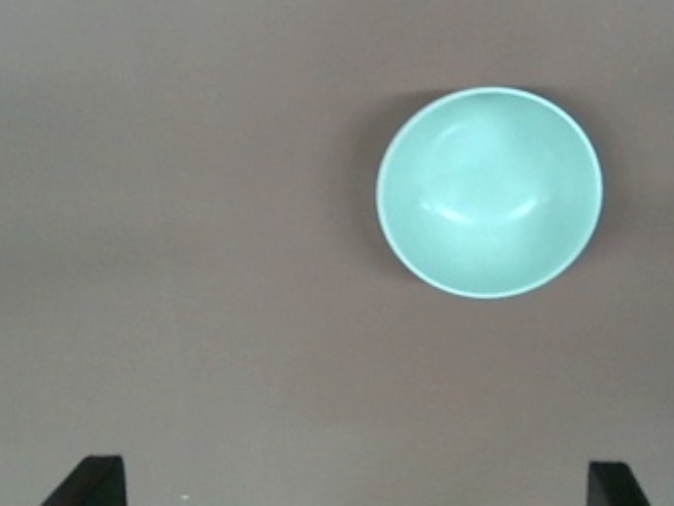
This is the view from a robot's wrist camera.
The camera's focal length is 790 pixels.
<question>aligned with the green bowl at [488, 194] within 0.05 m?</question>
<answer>No</answer>
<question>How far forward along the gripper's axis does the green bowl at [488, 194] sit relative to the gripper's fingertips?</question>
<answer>The forward offset of the green bowl at [488, 194] from the gripper's fingertips along the gripper's pointing direction is 0.361 m.</answer>
